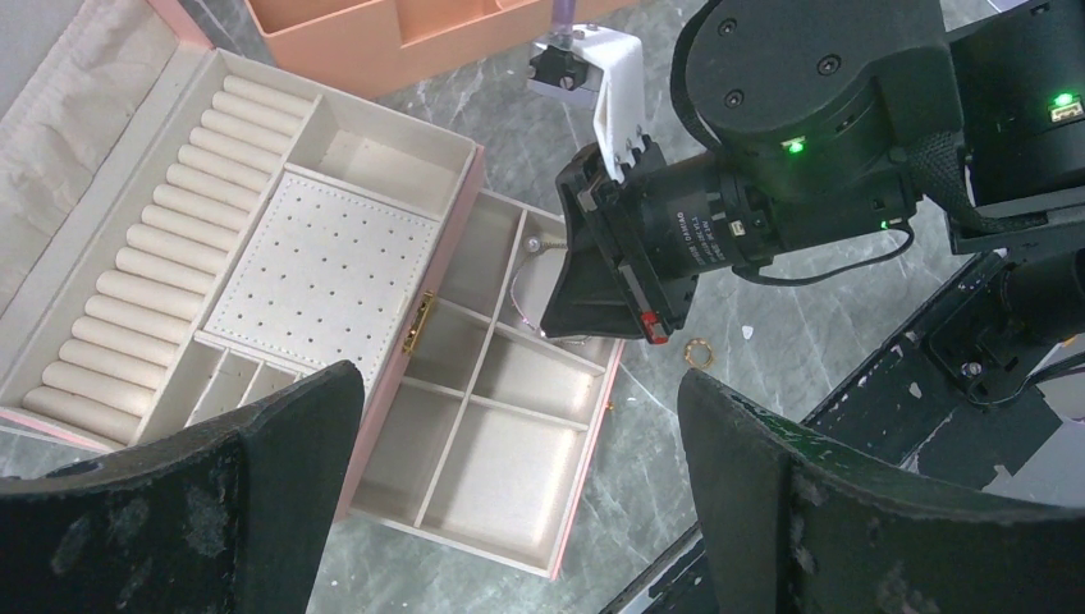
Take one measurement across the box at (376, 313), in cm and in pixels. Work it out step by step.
Real span ≈ 31.7 cm
Edge pixels: (64, 224), (611, 381)
Apparent span = √((611 - 64)² + (381 - 224)²) = 569 px
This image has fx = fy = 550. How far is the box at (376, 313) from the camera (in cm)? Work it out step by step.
Distance = focal length × real span / apparent span = 550 × 31.7 / 569 = 30.6 cm
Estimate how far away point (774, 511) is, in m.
0.09
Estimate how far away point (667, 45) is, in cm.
46.4
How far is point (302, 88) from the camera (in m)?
0.33
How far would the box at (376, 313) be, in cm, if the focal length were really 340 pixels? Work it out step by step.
Distance = focal length × real span / apparent span = 340 × 31.7 / 569 = 18.9 cm
